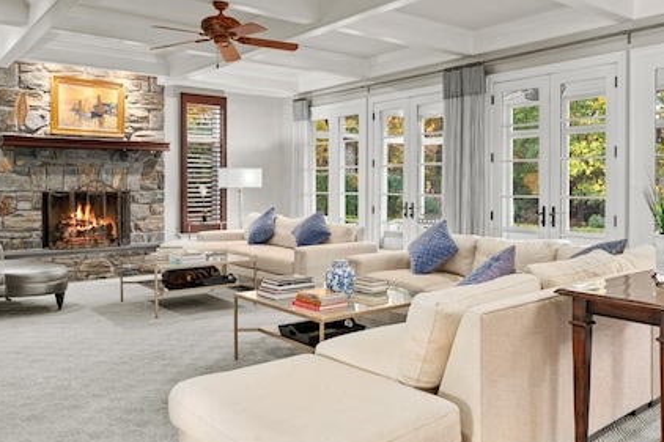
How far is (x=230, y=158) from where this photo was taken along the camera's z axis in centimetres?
915

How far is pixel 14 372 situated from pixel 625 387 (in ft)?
11.7

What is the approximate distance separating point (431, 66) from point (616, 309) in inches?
202

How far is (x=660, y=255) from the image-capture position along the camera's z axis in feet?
8.11

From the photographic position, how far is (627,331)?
2.86 metres

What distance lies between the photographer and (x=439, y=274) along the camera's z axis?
5.17 metres

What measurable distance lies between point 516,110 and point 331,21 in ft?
7.39

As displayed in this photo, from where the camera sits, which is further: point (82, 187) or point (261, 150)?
point (261, 150)

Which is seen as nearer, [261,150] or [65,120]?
[65,120]

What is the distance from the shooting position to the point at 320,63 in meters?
7.46

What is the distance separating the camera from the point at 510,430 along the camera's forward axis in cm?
231

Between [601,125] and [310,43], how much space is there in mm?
3275

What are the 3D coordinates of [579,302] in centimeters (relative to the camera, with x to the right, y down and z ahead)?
(97, 32, 238)

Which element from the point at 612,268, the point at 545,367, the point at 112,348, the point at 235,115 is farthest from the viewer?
the point at 235,115

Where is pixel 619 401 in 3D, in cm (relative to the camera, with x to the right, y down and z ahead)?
(136, 85, 288)

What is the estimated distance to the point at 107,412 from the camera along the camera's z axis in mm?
3299

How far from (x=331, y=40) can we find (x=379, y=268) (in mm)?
2749

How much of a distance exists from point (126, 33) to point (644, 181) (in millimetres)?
4949

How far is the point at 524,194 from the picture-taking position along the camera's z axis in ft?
20.1

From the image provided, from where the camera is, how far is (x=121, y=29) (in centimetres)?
600

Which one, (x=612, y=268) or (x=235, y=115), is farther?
(x=235, y=115)

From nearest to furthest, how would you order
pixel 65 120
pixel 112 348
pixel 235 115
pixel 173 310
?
1. pixel 112 348
2. pixel 173 310
3. pixel 65 120
4. pixel 235 115

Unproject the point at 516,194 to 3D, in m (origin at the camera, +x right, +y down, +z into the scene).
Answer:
(1.89, -0.27, 6.20)
